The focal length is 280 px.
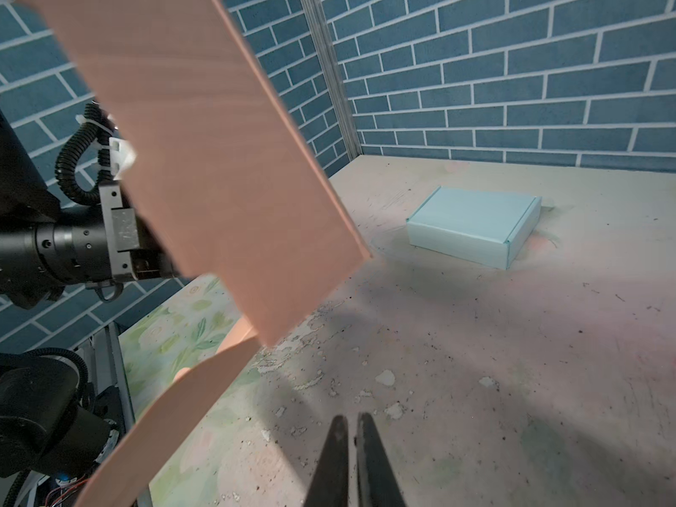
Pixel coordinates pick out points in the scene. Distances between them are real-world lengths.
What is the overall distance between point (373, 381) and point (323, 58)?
75.7 cm

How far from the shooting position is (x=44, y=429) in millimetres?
288

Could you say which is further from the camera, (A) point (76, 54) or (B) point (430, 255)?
(B) point (430, 255)

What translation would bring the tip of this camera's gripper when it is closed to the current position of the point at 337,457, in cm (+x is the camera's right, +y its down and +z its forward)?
(-0.3, -0.5, -2.0)

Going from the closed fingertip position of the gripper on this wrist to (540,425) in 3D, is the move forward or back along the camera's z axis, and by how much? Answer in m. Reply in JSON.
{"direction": "forward", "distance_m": 0.139}

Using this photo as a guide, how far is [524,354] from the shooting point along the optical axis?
0.915 ft

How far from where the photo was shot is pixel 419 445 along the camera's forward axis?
0.827ft

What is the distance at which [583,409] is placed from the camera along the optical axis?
23.0 centimetres

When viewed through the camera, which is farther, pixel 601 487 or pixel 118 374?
pixel 118 374

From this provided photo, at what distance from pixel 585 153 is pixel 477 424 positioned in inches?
19.08

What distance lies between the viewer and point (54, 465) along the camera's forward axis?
0.315 m

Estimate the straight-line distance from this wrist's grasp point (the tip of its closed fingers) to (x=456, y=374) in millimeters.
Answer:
238

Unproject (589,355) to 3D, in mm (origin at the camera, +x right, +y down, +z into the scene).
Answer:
(238, 90, 258)

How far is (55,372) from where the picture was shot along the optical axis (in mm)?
322

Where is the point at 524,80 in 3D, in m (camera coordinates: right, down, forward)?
(0.319, -0.277, 0.489)

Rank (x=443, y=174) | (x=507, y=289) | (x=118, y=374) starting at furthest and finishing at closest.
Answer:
(x=443, y=174) > (x=118, y=374) > (x=507, y=289)

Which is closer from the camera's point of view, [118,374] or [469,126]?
[118,374]

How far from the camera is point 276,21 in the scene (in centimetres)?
67.8

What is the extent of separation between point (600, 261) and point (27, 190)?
21.24 inches

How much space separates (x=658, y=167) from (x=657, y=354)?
0.342m

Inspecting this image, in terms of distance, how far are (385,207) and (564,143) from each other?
0.327 meters

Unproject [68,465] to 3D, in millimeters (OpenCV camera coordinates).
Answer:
(-303, 223, 324)

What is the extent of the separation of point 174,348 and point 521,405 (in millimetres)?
494

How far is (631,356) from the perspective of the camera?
0.246 m

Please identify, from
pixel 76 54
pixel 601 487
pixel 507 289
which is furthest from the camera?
pixel 507 289

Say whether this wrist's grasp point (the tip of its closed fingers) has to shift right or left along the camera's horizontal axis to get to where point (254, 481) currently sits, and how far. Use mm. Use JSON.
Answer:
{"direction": "left", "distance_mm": 86}

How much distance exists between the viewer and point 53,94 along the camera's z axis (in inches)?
19.34
